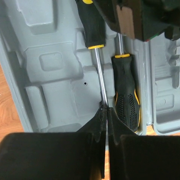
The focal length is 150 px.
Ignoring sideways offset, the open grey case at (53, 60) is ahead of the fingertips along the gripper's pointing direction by 28 millimetres.
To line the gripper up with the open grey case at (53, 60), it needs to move 51 millimetres left.
